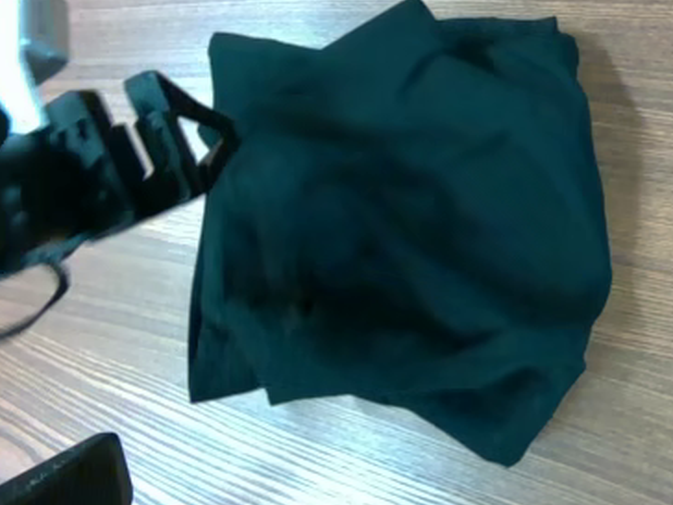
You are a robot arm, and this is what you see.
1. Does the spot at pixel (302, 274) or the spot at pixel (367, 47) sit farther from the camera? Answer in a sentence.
Ranking the spot at pixel (302, 274) and the spot at pixel (367, 47) by depth, the farther comes out as the spot at pixel (302, 274).
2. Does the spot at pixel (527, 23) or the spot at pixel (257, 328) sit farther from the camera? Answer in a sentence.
Ranking the spot at pixel (527, 23) and the spot at pixel (257, 328) by depth, the farther comes out as the spot at pixel (257, 328).
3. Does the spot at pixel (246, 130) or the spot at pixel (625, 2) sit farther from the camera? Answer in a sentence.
Ranking the spot at pixel (246, 130) and the spot at pixel (625, 2) by depth, the farther comes out as the spot at pixel (246, 130).
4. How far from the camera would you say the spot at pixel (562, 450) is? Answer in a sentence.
As far as I can tell, the spot at pixel (562, 450) is 0.372 m from the camera.
